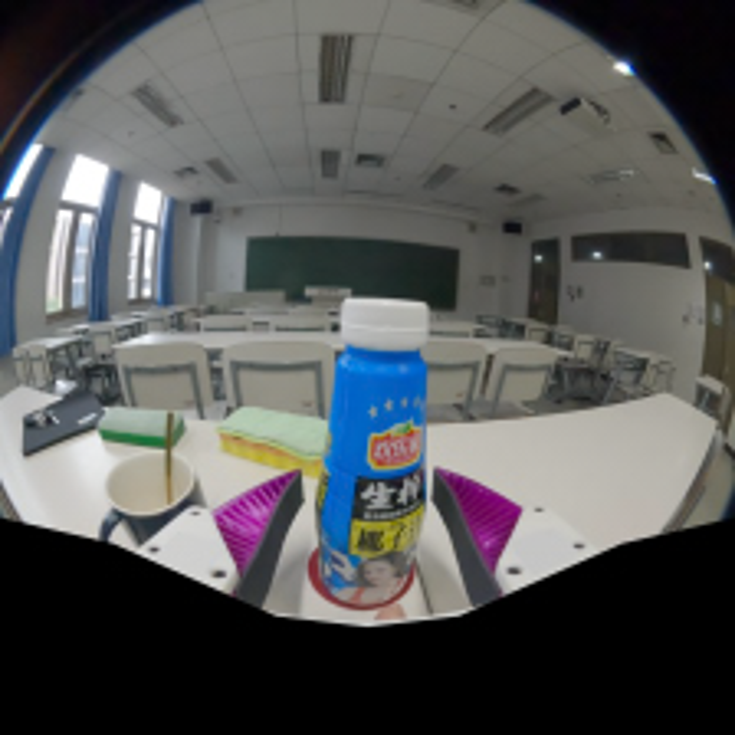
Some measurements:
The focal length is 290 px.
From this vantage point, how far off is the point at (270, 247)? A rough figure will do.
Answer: The camera is 6.11m from the point at (270, 247).
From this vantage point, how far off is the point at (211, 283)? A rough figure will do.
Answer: The camera is 6.05m from the point at (211, 283).
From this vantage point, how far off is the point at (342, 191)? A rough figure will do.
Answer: The camera is 5.62m from the point at (342, 191).
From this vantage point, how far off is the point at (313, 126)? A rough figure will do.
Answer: The camera is 2.84m from the point at (313, 126).
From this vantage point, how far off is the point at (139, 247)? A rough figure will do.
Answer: The camera is 3.74m from the point at (139, 247).
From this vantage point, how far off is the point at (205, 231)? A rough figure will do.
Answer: The camera is 5.50m from the point at (205, 231).
